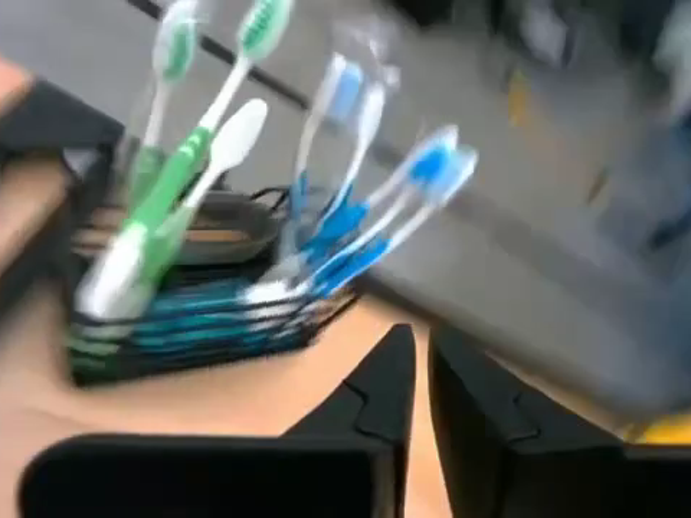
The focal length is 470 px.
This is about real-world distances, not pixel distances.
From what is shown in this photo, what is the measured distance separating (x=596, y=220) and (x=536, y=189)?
1.589ft

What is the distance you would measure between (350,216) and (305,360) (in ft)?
0.42

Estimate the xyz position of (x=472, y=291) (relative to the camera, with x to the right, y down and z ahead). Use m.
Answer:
(0.495, 0.126, 1.778)

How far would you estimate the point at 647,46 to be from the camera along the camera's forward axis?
13.172 ft

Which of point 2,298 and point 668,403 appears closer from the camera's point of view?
point 2,298

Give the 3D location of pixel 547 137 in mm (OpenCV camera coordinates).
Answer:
(1218, -732, 2728)

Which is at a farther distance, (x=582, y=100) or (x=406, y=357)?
(x=582, y=100)

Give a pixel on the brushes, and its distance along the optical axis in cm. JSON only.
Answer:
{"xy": [344, 190], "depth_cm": 27.4}

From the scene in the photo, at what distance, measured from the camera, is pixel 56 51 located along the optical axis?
1356 millimetres

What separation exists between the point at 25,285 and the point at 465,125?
2.30 m

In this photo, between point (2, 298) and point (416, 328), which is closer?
point (2, 298)

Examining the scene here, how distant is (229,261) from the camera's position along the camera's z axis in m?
0.29

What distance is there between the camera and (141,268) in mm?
213

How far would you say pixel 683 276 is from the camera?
2.81 m

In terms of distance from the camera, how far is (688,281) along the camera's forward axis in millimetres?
2820

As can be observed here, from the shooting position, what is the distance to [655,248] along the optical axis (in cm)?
279.3

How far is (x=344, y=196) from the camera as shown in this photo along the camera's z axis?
27.6 cm

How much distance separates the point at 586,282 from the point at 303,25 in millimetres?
1782
